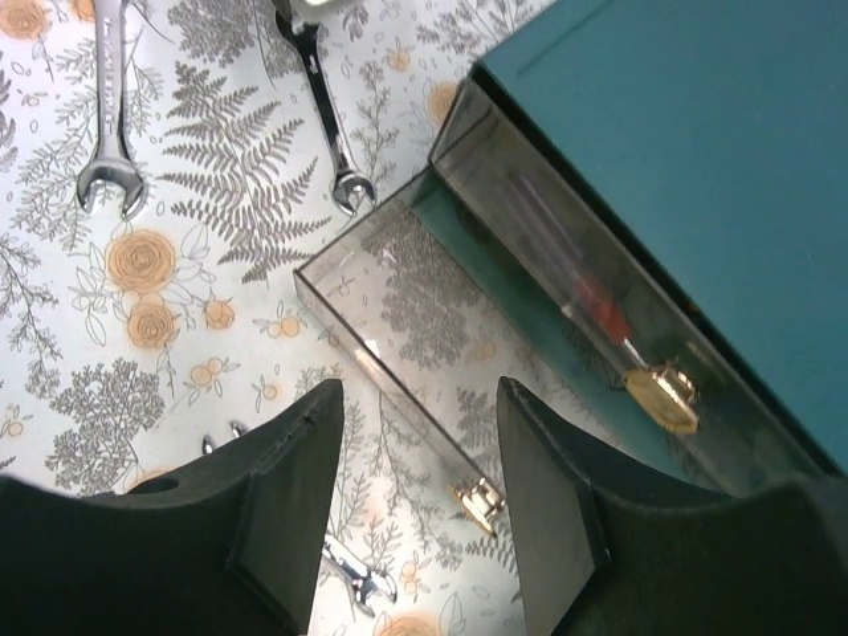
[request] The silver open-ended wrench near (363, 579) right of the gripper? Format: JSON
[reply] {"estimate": false}
